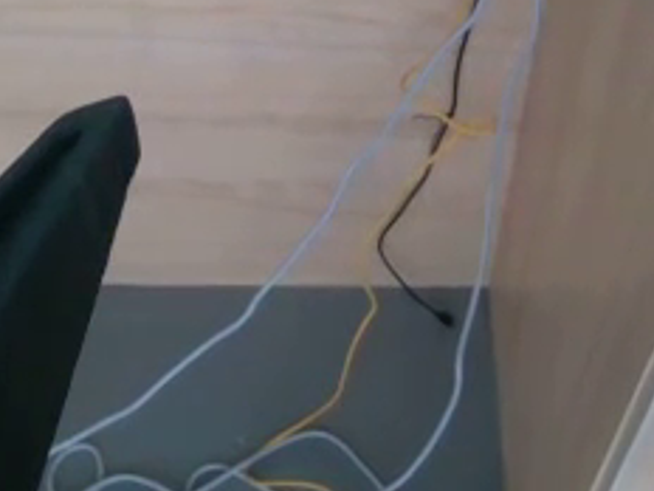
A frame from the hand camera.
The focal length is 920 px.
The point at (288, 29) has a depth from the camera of 100.9 centimeters.
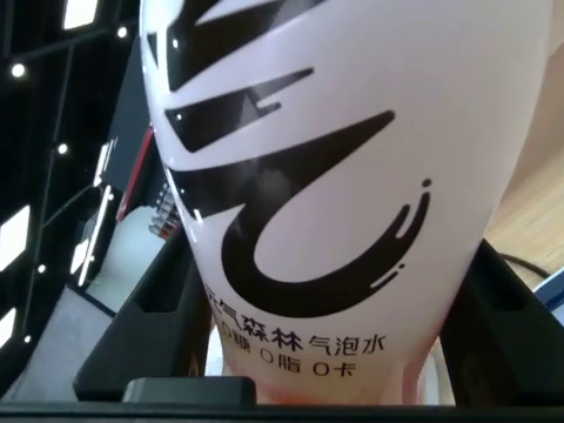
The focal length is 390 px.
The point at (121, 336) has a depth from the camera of 7.7 centimeters.
